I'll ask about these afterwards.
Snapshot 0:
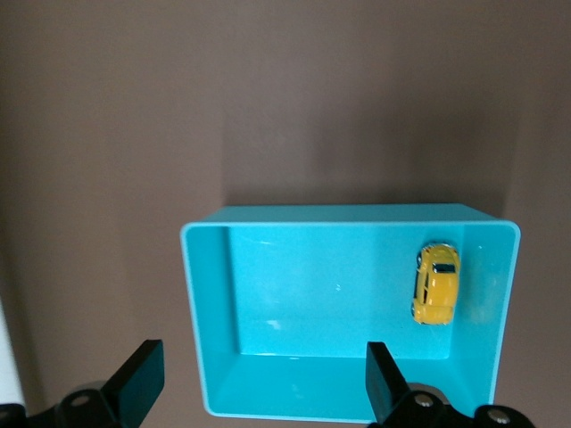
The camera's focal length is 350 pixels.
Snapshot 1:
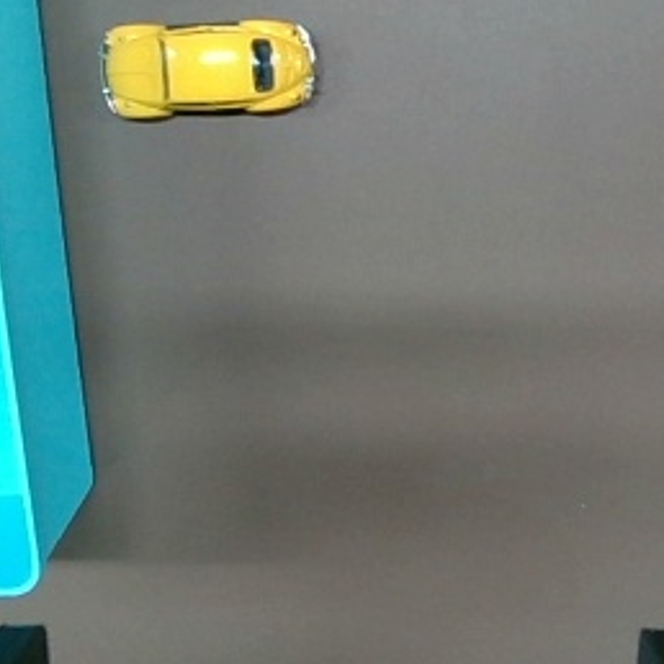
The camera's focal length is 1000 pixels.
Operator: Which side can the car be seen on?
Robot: Left
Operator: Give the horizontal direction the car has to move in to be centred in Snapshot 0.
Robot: Left
